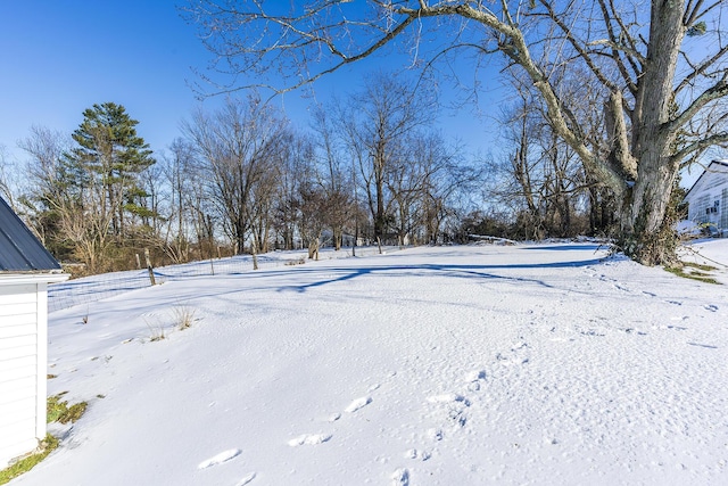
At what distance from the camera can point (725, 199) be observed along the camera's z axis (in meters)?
16.1

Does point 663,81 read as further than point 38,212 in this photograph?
No

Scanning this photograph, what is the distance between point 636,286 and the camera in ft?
13.7

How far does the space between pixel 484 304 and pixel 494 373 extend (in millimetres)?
1691

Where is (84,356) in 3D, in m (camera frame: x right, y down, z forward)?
(-3.37, 1.37, 3.78)

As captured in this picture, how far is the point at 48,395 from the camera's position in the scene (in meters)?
2.99

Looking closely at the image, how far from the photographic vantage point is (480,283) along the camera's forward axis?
4988 mm

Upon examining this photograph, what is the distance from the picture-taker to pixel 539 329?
9.85ft

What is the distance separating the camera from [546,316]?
3314 mm

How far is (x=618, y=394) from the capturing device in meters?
1.90

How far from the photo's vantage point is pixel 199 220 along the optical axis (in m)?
27.2

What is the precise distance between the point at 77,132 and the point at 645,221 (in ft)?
102

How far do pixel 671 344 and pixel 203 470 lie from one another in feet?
11.3

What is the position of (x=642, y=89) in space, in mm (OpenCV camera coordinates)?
(5239, -2893, 5895)

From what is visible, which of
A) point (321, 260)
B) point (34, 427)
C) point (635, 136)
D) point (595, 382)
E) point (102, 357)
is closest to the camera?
point (595, 382)

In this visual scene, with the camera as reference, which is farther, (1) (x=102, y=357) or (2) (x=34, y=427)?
(1) (x=102, y=357)

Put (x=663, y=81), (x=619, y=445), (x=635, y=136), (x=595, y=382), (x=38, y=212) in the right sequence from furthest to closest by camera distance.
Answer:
(x=38, y=212)
(x=635, y=136)
(x=663, y=81)
(x=595, y=382)
(x=619, y=445)

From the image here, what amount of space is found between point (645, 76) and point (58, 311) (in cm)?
1228

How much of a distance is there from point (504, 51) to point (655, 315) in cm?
442

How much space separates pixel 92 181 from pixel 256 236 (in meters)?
11.2

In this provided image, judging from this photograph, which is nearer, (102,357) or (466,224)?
(102,357)

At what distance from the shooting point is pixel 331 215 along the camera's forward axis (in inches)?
567

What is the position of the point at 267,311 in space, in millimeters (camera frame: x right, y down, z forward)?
(-1363, 968, 4438)
